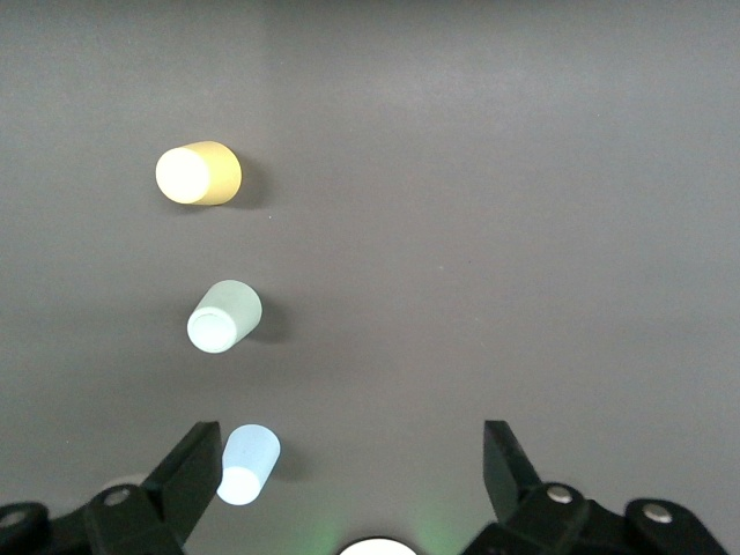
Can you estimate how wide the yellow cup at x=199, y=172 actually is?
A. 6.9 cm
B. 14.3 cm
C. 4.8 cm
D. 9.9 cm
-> A
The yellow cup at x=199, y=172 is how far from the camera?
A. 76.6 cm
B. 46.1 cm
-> B
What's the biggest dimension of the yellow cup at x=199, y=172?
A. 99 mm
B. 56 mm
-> A
